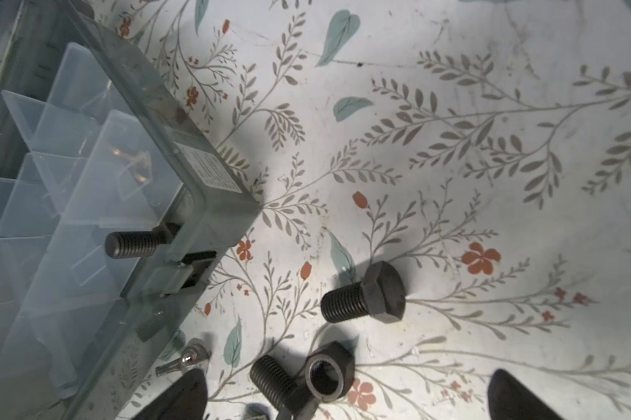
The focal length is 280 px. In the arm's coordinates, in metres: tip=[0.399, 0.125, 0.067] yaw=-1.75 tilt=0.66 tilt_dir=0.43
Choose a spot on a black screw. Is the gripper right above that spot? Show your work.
Black screw: pixel (363, 298)
Spot straight below the gripper: (394, 338)
Offset right in the image ≈ -0.010 m
Offset up in the image ≈ 0.021 m
Image right, in the arm's axes = (cos(yaw), sin(yaw)) = (cos(-1.75), sin(-1.75)) = (-0.178, -0.984)
Image up, in the arm's axes = (-sin(yaw), cos(yaw)) = (0.984, -0.178)
Move = offset right · image right + offset up · image up = -0.010 · (-0.178, -0.984) + 0.021 · (0.984, -0.178) = (0.022, 0.006) m
Target = tip + move = (0.399, 0.125) + (0.022, 0.006) = (0.421, 0.131) m
Distance to move = √(0.022² + 0.006²) = 0.023 m
Lined up (within 0.02 m)? 0.023 ≥ 0.02, so no
